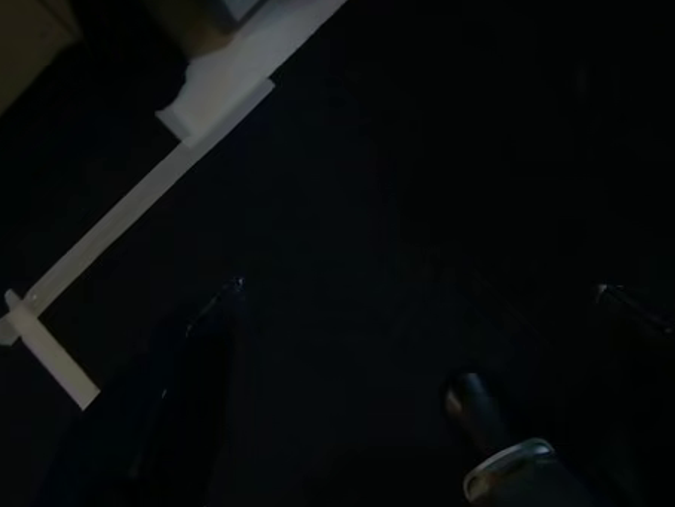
What's the range from the camera to the surface at (x=360, y=26)? -> 71.2 centimeters.
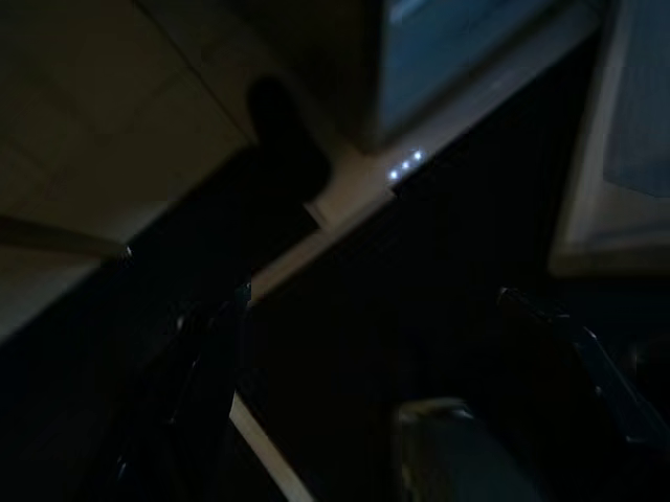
What's the range from the camera to the surface at (x=115, y=233)? -> 74.0 centimeters.
